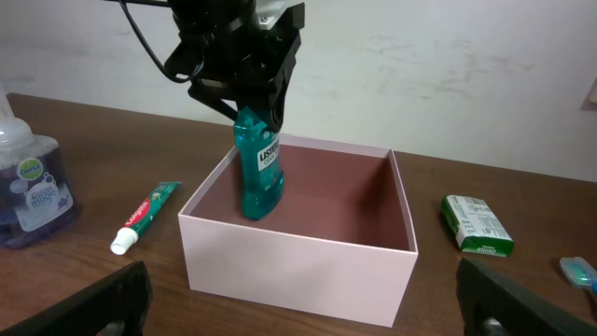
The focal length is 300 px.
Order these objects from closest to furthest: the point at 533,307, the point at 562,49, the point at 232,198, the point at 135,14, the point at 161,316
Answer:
the point at 533,307, the point at 161,316, the point at 232,198, the point at 562,49, the point at 135,14

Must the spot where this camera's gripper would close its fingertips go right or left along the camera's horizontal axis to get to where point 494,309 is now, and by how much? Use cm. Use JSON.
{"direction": "right", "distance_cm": 5.1}

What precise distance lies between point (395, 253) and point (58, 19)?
2.720 ft

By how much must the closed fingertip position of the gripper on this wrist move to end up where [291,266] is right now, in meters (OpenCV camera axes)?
(-0.003, 0.051, 0.166)

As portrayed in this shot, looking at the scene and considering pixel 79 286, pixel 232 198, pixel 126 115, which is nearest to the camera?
pixel 79 286

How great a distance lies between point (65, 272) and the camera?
0.978 feet

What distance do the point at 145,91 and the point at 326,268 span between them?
0.625 m

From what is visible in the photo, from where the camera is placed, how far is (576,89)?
1.612 ft

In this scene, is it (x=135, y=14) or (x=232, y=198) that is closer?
(x=232, y=198)

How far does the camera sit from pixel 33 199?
31.8 centimetres

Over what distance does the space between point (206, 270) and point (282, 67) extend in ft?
0.632

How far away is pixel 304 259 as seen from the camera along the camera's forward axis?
0.832 feet

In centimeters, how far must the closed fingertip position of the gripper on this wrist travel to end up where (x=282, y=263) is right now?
17.4

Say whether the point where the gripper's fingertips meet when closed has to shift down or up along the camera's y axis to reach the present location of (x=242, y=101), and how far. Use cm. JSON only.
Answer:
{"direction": "up", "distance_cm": 8.9}

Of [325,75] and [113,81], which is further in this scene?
[113,81]

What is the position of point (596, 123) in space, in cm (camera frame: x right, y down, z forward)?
(50.9, -7.3, 50.8)

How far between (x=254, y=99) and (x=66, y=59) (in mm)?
698

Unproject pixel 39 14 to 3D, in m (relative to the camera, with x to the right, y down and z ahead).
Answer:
(-0.564, -0.336, 0.661)

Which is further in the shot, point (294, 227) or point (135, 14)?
point (135, 14)

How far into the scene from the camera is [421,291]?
0.307m

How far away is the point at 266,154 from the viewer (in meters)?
0.331

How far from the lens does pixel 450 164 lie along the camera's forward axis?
0.571 meters

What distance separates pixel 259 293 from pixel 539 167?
1.902ft

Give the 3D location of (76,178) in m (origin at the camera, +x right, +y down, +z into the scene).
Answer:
(-0.327, 0.018, 0.446)

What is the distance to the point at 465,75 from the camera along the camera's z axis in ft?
1.704

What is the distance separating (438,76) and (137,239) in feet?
1.737

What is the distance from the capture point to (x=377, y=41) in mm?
528
